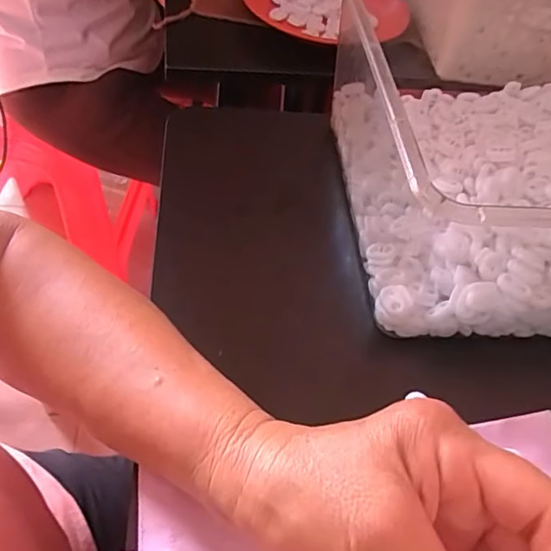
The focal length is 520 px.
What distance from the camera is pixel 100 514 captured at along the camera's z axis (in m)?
0.42

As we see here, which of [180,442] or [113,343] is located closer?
[180,442]

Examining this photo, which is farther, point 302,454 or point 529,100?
point 529,100

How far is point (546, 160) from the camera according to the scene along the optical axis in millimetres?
395

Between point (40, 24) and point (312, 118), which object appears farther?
point (40, 24)

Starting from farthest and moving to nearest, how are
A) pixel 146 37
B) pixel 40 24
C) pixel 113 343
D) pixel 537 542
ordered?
1. pixel 146 37
2. pixel 40 24
3. pixel 113 343
4. pixel 537 542

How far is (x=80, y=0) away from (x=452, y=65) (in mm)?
510

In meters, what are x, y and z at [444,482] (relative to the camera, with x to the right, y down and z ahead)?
(0.060, 0.074, 0.189)

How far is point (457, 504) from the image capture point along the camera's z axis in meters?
0.19

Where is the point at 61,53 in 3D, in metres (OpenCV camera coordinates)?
(-0.309, -0.322, 0.741)

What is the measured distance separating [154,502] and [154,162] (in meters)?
0.65

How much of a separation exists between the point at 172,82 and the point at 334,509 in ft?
2.40

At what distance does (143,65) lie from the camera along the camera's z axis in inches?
32.17

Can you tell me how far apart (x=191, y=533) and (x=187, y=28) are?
549 millimetres

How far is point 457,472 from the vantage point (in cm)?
18.8

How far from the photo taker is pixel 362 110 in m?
0.47

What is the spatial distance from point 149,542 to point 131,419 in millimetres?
59

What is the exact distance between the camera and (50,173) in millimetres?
888

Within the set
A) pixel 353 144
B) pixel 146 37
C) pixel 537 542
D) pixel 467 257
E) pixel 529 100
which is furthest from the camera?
pixel 146 37

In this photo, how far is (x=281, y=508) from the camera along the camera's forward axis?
0.636 ft

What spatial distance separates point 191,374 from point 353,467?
94mm

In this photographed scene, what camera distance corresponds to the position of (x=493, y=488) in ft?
0.61

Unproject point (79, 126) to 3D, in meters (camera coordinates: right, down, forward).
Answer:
(-0.312, -0.236, 0.817)
